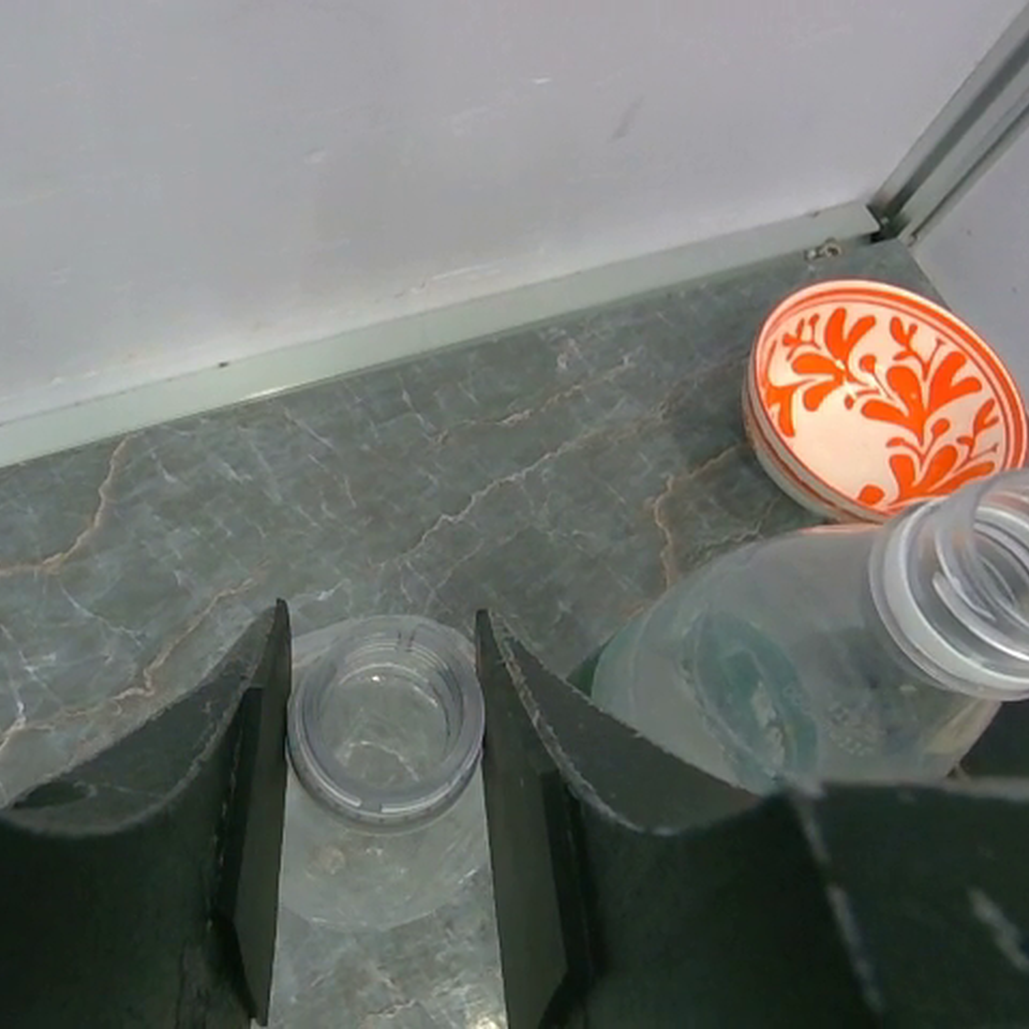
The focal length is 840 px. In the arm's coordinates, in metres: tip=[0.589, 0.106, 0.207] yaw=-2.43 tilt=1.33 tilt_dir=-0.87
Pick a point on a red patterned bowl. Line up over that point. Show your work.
Red patterned bowl: at (886, 406)
Where the gripper would land: (388, 633)
Gap right in the picture ~ 0.238 m
Gap up in the picture ~ 0.167 m
Picture right, in the arm's axes = (cos(yaw), sin(yaw)) = (cos(-2.43), sin(-2.43)) = (-0.757, -0.653)
Picture up, in the arm's axes = (-sin(yaw), cos(yaw)) = (0.653, -0.757)
Move = gap right * picture right + gap up * picture up = 0.238 * (-0.757, -0.653) + 0.167 * (0.653, -0.757) = (-0.071, -0.282) m
Target = tip + move = (0.589, 0.106) + (-0.071, -0.282) = (0.518, -0.176) m
Length of the move = sqrt((-0.071)**2 + (-0.282)**2) = 0.291 m
Already lined up (within 0.02 m)? 0.291 >= 0.02, so no
